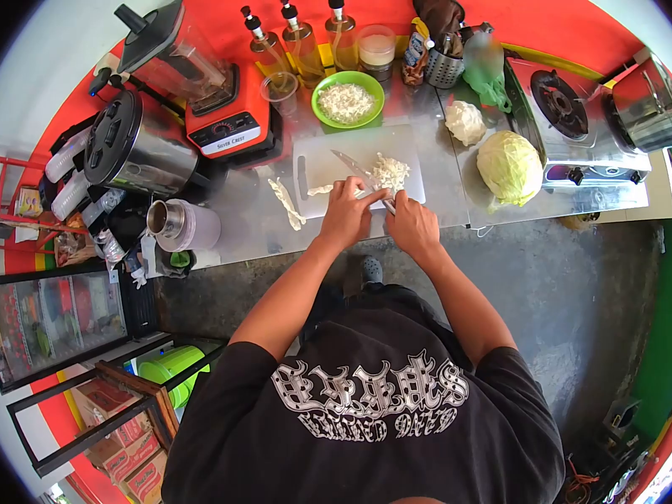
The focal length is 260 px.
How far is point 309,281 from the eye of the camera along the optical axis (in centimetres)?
43.9

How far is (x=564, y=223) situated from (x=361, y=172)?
1552 mm

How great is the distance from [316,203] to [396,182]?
0.197 metres

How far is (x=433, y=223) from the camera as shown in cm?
46.3

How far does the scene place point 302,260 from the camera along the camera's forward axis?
451 millimetres

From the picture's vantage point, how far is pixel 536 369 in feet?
3.997

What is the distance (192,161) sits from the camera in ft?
1.864

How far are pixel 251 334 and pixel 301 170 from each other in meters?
0.422

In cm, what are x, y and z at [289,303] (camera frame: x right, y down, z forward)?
(-7.4, 8.0, 39.5)

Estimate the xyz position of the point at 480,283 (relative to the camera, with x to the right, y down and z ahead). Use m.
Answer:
(0.834, 0.181, 1.313)

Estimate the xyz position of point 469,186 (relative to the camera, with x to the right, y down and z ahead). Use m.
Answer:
(0.340, -0.169, 0.584)

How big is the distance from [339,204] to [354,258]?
87.9 cm

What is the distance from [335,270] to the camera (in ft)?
4.457

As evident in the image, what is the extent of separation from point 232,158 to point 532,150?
2.624 feet

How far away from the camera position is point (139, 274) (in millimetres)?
793

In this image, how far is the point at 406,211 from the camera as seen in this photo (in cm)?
46.2

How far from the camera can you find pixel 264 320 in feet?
1.207

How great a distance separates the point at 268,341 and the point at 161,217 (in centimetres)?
38.8
